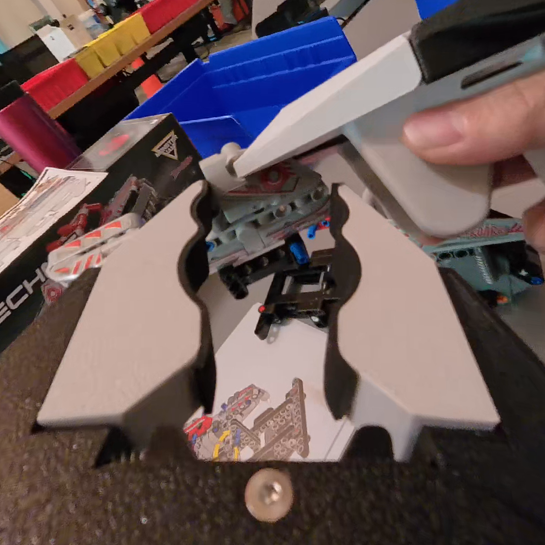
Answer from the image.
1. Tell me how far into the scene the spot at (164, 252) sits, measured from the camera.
Somewhere near 9.9cm.
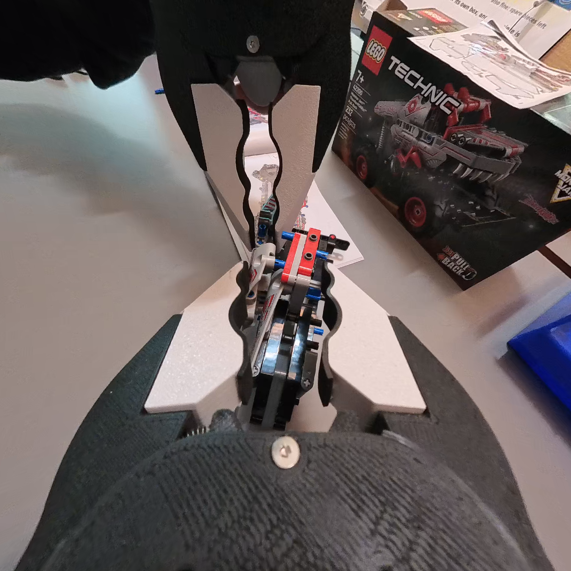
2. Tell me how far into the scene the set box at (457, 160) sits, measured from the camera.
Somewhere near 22.0cm.
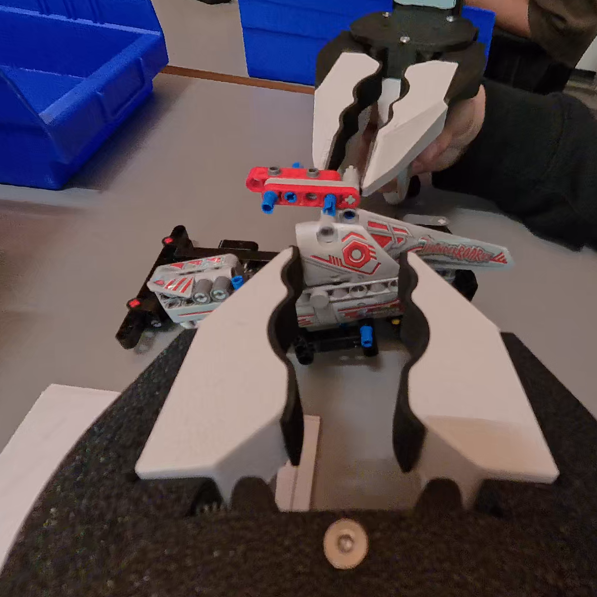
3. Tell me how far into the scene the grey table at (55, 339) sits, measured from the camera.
Somewhere near 20.6cm.
